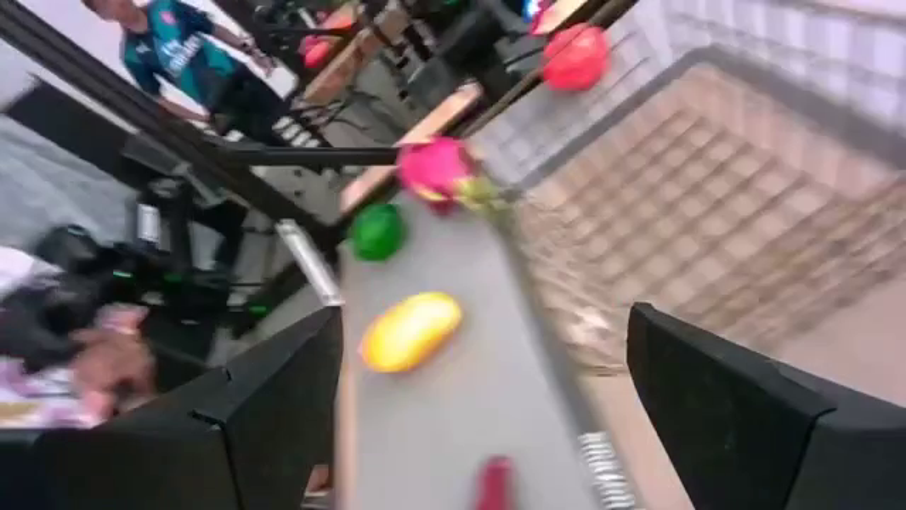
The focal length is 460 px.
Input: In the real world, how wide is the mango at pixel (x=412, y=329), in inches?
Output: About 2.5 inches.
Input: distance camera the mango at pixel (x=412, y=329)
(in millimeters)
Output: About 459 millimeters.
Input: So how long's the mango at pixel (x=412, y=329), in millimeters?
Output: About 115 millimeters.
